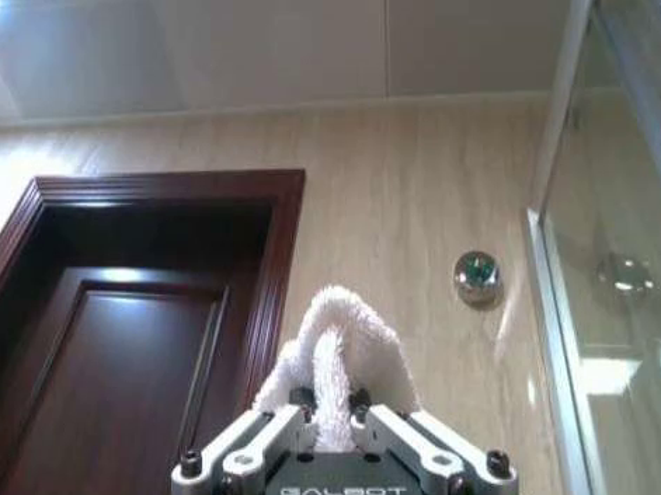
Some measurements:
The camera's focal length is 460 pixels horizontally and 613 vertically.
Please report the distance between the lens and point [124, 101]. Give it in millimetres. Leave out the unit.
1397
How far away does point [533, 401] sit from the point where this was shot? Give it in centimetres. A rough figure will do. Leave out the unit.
83
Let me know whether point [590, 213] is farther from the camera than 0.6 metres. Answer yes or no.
yes
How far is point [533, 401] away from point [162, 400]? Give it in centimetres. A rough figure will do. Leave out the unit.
78
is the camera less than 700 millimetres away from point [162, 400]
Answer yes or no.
no
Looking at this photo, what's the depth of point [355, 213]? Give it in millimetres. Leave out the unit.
1110
